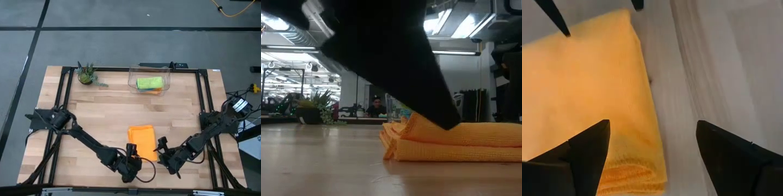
Taking depth into account, the surface at (585, 34) and the cloth located at (560, 93) are six centimetres apart.
The image puts the cloth located at (560, 93) at a depth of fifteen centimetres.
The surface at (708, 49) and the surface at (595, 184) differ in depth, and the closer of them is the surface at (595, 184).
The camera is separated from the surface at (760, 72) by fifteen centimetres.
The surface at (547, 11) appears at a camera distance of twelve centimetres.
distance from the surface at (760, 72) to the surface at (577, 78) is roughly fifteen centimetres
From where the picture was taken, the surface at (577, 78) is about fifteen centimetres away.
The scene depth at the surface at (585, 34) is sixteen centimetres.
